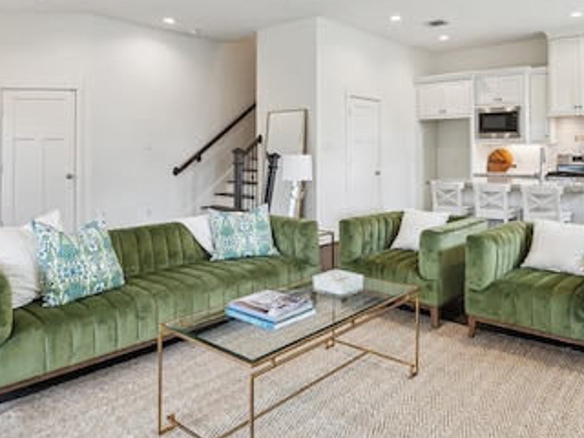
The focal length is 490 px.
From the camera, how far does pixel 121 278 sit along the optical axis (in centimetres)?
305

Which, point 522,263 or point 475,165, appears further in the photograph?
point 475,165

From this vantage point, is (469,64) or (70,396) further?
(469,64)

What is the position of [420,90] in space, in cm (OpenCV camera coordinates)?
(214, -216, 773)

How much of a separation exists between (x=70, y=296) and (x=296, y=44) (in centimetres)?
448

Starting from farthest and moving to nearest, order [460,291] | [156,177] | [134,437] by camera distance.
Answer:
[156,177] > [460,291] > [134,437]

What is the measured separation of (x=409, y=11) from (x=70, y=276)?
4.85 metres

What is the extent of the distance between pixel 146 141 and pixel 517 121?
5349mm

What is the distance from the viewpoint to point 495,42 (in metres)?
7.27

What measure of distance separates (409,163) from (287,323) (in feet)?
19.6

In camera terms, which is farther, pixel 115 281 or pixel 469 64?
pixel 469 64

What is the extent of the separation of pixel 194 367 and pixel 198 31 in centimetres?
530

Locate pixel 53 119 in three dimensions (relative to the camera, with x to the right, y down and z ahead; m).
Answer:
(-2.97, -1.29, 6.23)

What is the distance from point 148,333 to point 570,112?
6.11 meters

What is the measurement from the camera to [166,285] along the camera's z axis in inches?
120

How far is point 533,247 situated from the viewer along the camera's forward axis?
330cm

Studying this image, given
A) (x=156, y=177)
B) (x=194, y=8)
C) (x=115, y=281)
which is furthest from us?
(x=156, y=177)

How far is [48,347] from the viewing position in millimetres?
2539

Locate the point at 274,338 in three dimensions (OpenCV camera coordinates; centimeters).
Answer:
(-7, 49, 216)

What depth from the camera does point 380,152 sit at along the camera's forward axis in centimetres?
714

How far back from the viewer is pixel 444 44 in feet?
24.4

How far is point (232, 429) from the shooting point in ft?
7.31

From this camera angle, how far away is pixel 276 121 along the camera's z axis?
21.1 ft
